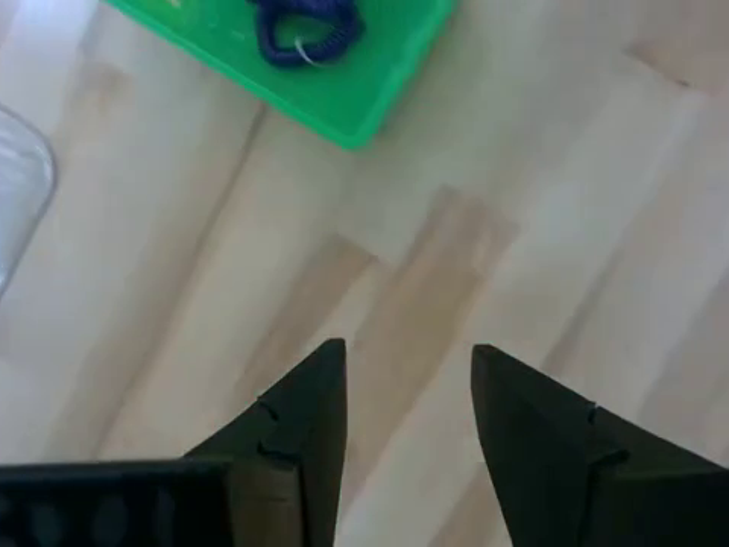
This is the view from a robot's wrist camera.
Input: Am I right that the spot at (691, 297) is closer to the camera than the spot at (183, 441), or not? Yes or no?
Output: Yes
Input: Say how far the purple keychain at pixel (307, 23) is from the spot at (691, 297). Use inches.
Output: The distance of the purple keychain at pixel (307, 23) from the spot at (691, 297) is about 9.6 in.
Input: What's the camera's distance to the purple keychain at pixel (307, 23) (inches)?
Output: The purple keychain at pixel (307, 23) appears at a camera distance of 10.2 in.
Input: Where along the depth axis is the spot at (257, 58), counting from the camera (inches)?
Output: The distance between the lens and the spot at (257, 58) is 10.7 in.
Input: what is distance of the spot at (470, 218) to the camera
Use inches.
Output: From the viewpoint of this photo, the spot at (470, 218) is 10.3 in away.
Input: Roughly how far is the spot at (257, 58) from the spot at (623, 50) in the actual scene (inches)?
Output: The direct distance between the spot at (257, 58) and the spot at (623, 50) works out to 7.6 in.
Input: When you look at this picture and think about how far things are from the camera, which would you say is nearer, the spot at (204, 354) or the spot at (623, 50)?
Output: In this photo, of the spot at (204, 354) and the spot at (623, 50), the one closer to the camera is the spot at (623, 50).
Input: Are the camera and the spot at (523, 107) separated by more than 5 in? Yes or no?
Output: Yes
